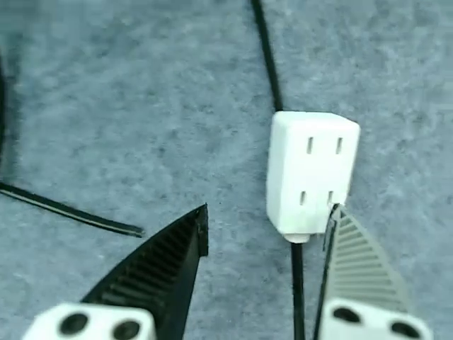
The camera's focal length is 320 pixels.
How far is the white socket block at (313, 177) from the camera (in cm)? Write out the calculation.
Real size ≈ 3.4 cm
Edges: (267, 173), (350, 181)
Apparent size = sqrt((350 - 267)^2 + (181 - 173)^2) = 83 px
Depth = focal length * real size / apparent size = 320 * 3.4 / 83 = 13.1 cm
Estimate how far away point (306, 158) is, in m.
0.123
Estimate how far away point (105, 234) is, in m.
0.164
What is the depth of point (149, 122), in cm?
14.2
